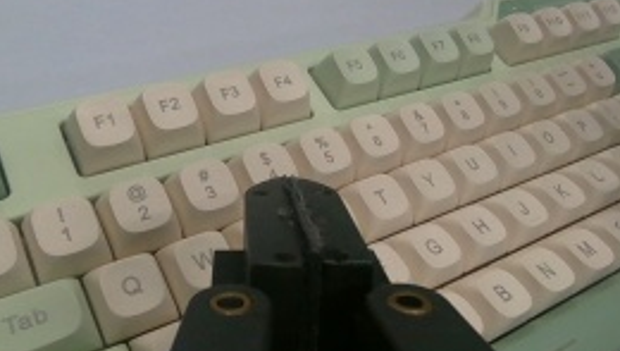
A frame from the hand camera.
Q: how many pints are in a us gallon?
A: there are 8 pints in a us gallon.
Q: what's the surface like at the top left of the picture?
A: it's a plain, pale greyish-blue surface.
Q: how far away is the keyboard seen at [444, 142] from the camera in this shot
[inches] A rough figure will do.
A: 7 in
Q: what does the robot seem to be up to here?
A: reaching toward or pressing keyboard keys
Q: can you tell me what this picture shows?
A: a black gripper is held over a pale green keyboard with cream and green keycaps.
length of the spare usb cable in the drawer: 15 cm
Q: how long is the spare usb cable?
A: 15 cm
